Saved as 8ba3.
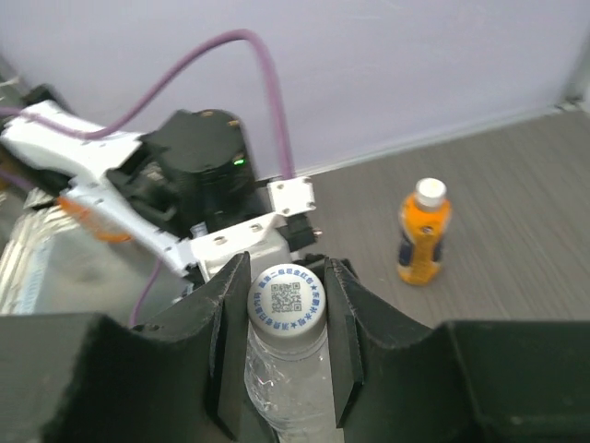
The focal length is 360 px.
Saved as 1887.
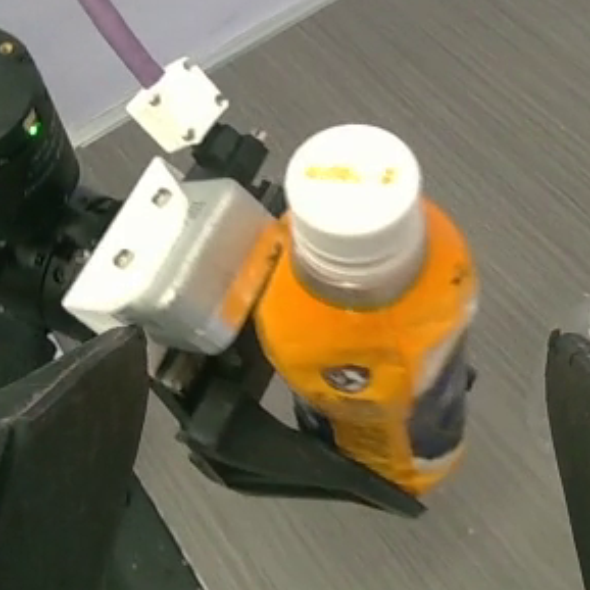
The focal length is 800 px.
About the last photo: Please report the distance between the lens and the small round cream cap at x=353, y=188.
The range from the camera to the small round cream cap at x=353, y=188 is 17.0 cm.

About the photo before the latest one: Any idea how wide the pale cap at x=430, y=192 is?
The width across the pale cap at x=430, y=192 works out to 3.5 cm.

